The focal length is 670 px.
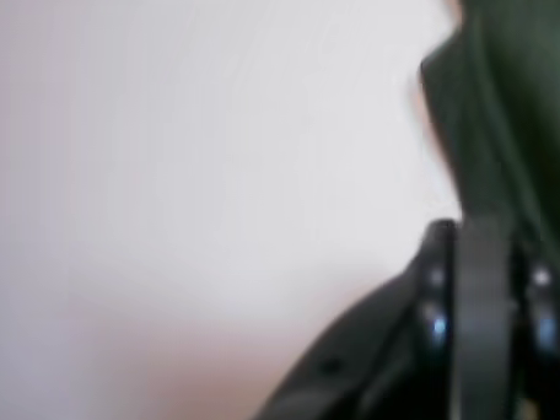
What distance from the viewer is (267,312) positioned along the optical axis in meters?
0.223

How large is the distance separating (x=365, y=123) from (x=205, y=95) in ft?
0.248

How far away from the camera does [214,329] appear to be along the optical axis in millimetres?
237

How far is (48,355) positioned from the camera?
29.7cm

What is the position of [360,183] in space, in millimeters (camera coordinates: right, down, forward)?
(25, -8, 207)

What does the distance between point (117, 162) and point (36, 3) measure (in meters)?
0.109

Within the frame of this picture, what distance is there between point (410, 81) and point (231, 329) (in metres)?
0.100

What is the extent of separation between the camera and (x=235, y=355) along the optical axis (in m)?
0.228

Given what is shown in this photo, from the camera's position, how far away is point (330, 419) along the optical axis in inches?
3.04

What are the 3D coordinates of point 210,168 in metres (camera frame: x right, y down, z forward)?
(-0.022, -0.014, 0.256)

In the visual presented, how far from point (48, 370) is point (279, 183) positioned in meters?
0.132

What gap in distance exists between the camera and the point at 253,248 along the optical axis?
23.3cm

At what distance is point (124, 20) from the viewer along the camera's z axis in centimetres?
30.9

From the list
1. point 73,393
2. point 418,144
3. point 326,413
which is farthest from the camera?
point 73,393

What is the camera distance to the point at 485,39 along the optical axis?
0.184 metres

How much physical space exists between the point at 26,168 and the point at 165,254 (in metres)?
0.103

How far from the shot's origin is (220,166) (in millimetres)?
253

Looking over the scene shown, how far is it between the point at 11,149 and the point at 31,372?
10.3 centimetres

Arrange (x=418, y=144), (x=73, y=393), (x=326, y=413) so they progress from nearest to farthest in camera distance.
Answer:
1. (x=326, y=413)
2. (x=418, y=144)
3. (x=73, y=393)

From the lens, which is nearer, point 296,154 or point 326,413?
point 326,413

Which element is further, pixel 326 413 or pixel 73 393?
pixel 73 393

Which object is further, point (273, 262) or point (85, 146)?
point (85, 146)

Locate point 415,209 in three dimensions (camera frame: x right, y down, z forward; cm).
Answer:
(3.8, -0.1, 19.1)
